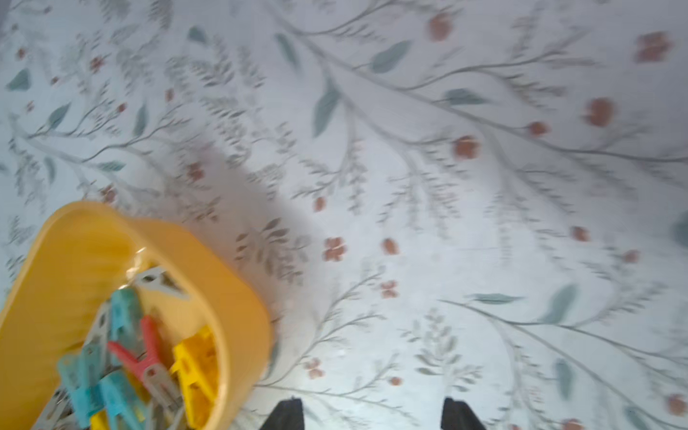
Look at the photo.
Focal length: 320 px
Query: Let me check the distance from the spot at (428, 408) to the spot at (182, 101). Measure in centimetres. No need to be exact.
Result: About 28 cm, straight-line.
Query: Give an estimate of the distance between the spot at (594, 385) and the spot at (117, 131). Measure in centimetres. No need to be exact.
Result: Estimated: 39 cm.
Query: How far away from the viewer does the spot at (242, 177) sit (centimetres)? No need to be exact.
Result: Roughly 25 cm.
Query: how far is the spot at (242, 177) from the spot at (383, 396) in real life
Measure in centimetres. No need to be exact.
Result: It's about 18 cm.
